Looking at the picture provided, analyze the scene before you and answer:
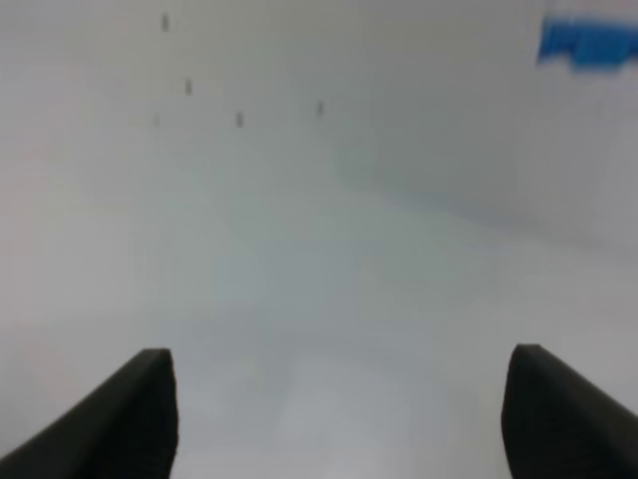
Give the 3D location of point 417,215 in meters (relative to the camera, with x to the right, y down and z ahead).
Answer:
(0.035, -0.007, 0.212)

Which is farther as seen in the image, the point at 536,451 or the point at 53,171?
the point at 53,171

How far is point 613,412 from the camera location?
3.48 inches

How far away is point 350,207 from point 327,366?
0.209 ft

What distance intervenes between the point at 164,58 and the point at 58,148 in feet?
0.138

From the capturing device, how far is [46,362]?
20.9 centimetres

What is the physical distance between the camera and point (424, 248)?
0.712 feet

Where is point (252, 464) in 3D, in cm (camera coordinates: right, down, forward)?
(-2.6, 9.0, 24.1)

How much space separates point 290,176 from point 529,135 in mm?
83

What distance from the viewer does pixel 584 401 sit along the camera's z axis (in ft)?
0.299

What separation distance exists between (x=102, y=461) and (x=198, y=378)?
0.141 metres

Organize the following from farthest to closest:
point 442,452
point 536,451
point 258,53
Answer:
point 442,452 → point 258,53 → point 536,451

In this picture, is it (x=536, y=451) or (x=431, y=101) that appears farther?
(x=431, y=101)

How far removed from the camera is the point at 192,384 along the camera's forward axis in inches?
8.75

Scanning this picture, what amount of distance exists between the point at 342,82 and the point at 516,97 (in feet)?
0.194

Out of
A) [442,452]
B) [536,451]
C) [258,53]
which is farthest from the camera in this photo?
[442,452]

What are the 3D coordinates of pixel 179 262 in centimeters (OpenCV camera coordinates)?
(-4.6, 0.9, 20.4)

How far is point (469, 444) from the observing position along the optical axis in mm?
256

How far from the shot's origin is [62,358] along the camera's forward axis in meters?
0.210

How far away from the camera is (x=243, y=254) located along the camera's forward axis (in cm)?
20.6

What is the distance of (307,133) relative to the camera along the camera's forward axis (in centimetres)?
19.5

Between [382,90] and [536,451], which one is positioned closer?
[536,451]

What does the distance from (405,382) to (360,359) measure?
0.022m
